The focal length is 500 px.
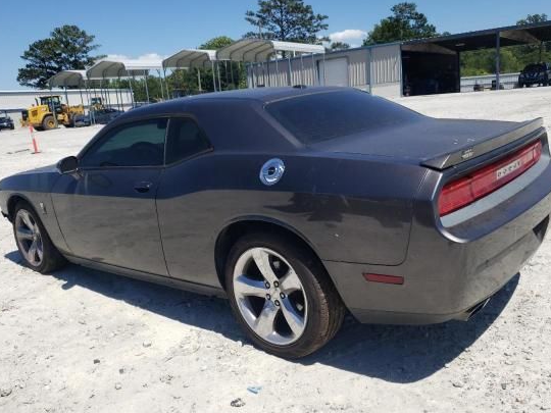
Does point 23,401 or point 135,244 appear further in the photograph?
point 135,244

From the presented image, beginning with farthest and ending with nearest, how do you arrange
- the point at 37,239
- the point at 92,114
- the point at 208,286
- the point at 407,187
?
1. the point at 92,114
2. the point at 37,239
3. the point at 208,286
4. the point at 407,187

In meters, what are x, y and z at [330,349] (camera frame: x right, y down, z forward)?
(0.32, 0.85, 2.97)

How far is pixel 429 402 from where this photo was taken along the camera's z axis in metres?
2.42

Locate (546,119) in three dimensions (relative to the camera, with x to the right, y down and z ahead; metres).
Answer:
(6.47, -2.07, 12.05)

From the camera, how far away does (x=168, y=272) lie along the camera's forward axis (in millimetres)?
3389

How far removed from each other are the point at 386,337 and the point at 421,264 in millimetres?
981

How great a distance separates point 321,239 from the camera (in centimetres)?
249

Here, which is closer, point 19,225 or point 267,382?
point 267,382

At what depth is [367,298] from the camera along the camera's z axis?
246 centimetres

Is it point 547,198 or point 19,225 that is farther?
point 19,225

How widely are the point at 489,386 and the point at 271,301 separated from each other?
3.92 feet

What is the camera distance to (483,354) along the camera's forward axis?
9.06 feet

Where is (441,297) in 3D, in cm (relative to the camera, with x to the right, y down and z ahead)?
(75, 41, 227)

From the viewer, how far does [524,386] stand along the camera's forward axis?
246 centimetres

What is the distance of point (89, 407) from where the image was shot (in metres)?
2.67

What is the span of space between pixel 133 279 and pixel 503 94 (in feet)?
83.1

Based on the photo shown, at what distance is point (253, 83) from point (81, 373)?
39.2m

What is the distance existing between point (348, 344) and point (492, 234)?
1.13m

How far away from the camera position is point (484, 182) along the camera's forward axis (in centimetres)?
250

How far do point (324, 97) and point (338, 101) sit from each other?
97 mm

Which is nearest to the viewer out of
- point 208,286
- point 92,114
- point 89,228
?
point 208,286

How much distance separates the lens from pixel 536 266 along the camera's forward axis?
3792 mm
